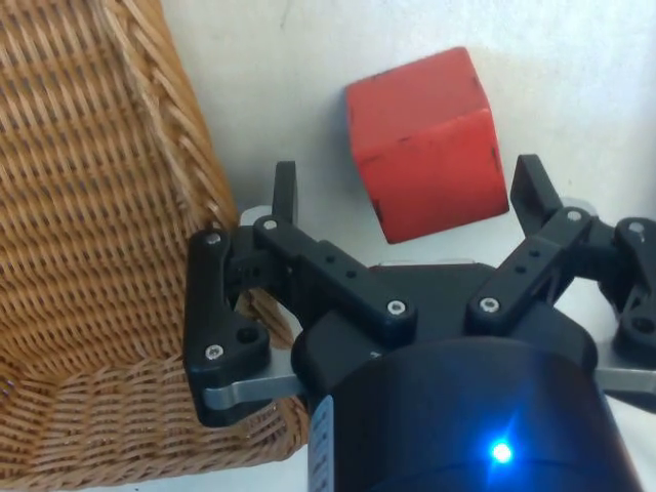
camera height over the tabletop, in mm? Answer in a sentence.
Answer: It's 224 mm up.
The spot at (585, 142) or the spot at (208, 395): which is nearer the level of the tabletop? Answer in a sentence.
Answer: It's the spot at (585, 142).
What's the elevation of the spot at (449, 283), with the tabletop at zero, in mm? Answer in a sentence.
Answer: Its height is 120 mm.
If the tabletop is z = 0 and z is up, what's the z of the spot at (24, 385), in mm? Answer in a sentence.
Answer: It's 16 mm up.
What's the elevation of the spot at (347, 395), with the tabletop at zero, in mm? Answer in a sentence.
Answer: It's 156 mm up.
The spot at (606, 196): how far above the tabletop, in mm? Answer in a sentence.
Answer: It's 0 mm up.
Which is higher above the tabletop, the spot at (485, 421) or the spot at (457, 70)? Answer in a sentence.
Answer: It's the spot at (485, 421).
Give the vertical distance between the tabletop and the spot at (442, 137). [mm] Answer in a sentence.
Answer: Its height is 48 mm.
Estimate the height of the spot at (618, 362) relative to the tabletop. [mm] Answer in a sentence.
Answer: It's 140 mm up.
